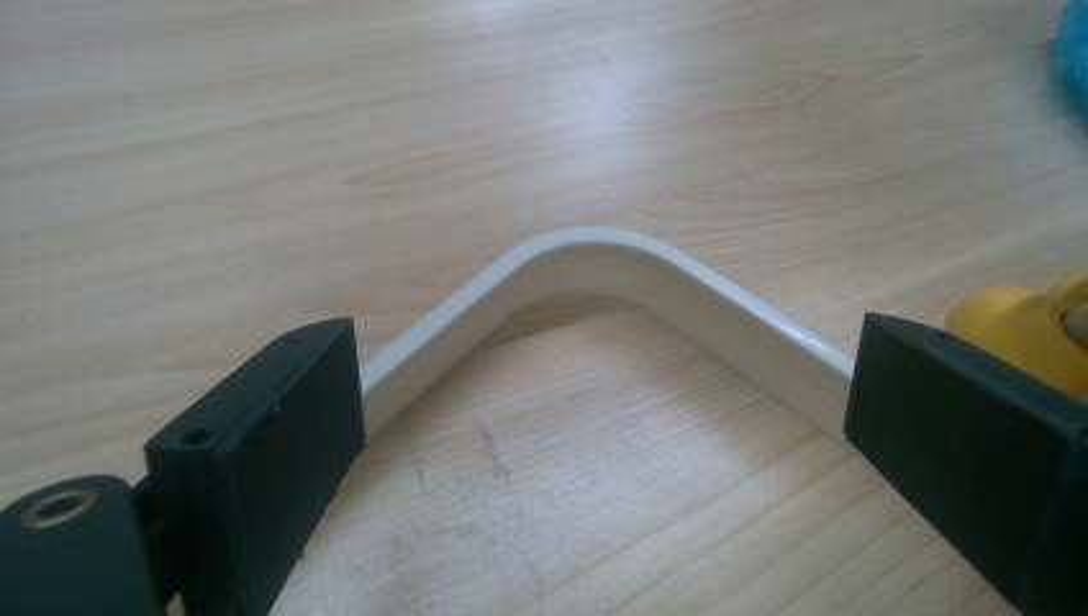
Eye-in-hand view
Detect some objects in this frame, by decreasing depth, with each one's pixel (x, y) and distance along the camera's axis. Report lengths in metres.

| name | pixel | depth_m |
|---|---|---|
| yellow plastic toy | [1045, 334] | 0.176 |
| white curved plastic strip | [796, 368] | 0.162 |

